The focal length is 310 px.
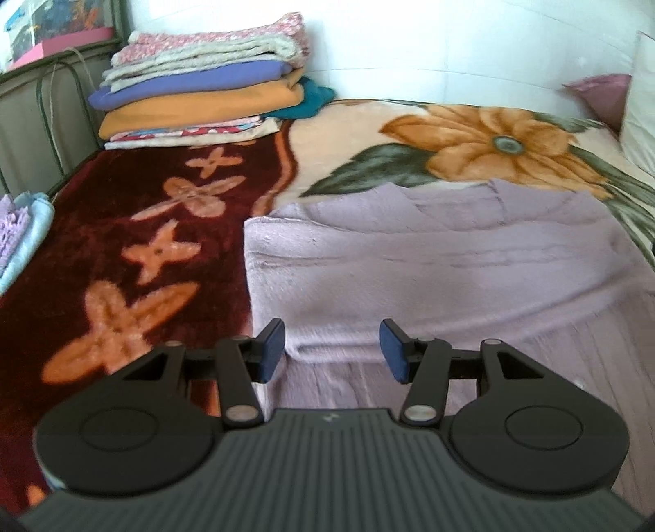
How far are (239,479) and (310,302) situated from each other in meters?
0.175

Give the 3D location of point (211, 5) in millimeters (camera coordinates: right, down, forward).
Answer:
(-314, -638, 545)

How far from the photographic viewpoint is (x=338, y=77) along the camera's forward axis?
0.720 metres

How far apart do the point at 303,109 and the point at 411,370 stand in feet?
1.883

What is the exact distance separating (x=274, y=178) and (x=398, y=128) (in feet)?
0.906

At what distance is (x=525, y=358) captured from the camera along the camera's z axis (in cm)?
7.7

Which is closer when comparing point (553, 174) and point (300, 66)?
point (553, 174)

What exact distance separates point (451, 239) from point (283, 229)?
0.160 m

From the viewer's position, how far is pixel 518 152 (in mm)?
503

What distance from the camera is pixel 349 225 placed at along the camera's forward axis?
0.319 meters

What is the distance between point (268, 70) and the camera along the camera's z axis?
0.487 meters

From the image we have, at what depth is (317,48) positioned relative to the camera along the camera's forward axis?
661mm

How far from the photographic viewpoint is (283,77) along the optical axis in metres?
0.538

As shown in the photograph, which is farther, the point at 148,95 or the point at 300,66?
the point at 300,66

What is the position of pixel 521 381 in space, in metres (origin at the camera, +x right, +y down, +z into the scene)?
(0.050, 0.034, 0.063)

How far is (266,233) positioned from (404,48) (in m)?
0.685

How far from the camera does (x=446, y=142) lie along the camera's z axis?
20.78 inches

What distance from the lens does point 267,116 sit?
21.71 inches

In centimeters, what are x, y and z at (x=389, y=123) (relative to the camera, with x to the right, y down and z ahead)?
(11.5, -26.0, 56.9)

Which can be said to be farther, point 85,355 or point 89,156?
point 89,156

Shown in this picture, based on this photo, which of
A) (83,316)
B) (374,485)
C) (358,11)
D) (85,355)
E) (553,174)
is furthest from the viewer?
(358,11)

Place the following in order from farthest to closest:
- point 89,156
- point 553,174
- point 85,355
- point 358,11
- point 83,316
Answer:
1. point 358,11
2. point 89,156
3. point 553,174
4. point 83,316
5. point 85,355

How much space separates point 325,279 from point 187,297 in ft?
0.434
